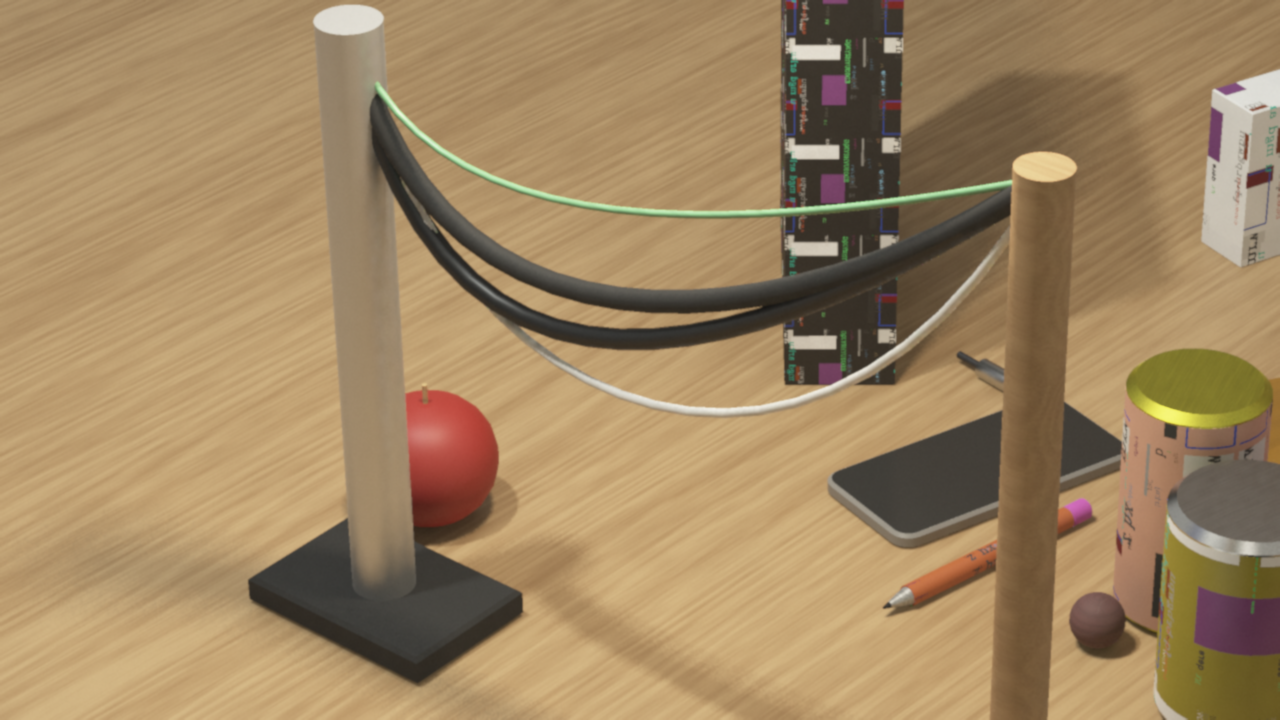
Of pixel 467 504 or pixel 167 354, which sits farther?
pixel 167 354

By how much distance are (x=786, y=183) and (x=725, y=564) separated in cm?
20.5

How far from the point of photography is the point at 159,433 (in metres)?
1.821

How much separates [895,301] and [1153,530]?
9.80 inches

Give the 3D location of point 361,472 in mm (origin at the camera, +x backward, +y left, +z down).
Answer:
(-1628, 127, 51)

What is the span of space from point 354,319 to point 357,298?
11 millimetres

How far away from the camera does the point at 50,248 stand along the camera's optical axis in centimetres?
199.0

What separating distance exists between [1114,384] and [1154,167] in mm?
244

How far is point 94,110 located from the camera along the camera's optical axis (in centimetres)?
213.6

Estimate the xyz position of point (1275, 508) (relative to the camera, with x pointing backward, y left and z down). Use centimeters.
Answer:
(-154.5, -27.5, 6.4)

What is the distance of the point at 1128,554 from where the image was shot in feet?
5.393

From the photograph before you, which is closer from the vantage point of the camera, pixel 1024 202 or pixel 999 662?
pixel 1024 202

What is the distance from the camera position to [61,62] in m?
2.193

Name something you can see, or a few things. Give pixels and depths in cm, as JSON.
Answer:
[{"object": "pen", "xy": [974, 562], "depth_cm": 169.2}]

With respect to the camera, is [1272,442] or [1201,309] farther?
[1201,309]

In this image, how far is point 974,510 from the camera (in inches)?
68.21

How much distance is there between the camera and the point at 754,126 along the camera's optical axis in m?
2.104

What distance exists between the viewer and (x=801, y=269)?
5.956 ft
